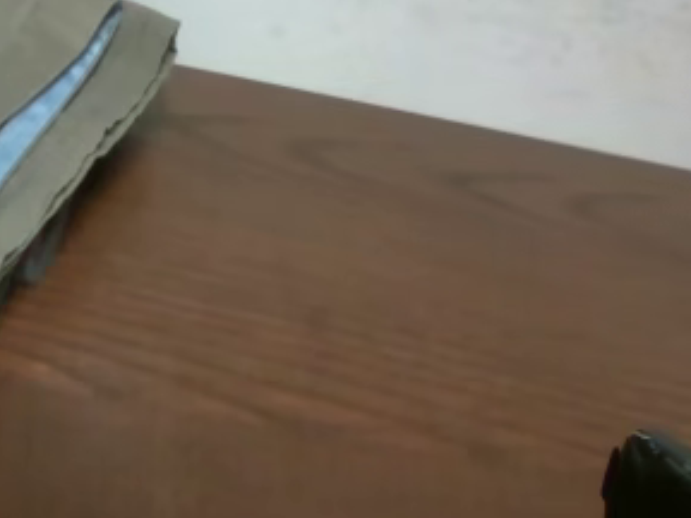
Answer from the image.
Can you see whether the pale blue lining strip located at <39, 109> or the spot at <620, 111> is farther from the camera? Format: JSON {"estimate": "spot at <620, 111>"}
Can you see whether the spot at <425, 286> or the spot at <82, 512> is farther from the camera? Format: JSON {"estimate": "spot at <425, 286>"}
Can you see whether the spot at <236, 500> or the spot at <437, 226> is farther from the camera? Format: JSON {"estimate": "spot at <437, 226>"}
Can you see whether the spot at <361, 56> or the spot at <152, 214> is farther from the camera? Format: JSON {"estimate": "spot at <361, 56>"}
how far away is the spot at <437, 226> from the pale blue lining strip located at <39, 109>
(Unit: centimetres) Format: JSON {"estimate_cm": 25.1}
